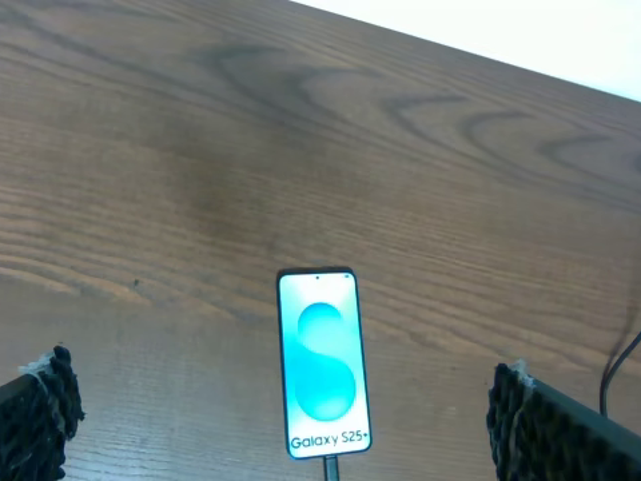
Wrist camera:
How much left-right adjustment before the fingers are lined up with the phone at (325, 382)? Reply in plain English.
In the left-right direction, the phone at (325, 382) is displaced from the claw by 3.3cm to the right.

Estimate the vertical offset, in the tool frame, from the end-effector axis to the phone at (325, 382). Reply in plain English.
The up/down move of the end effector in its own frame that lines it up with the phone at (325, 382) is 20.7cm down.

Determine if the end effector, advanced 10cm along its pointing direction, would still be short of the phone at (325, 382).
Yes.

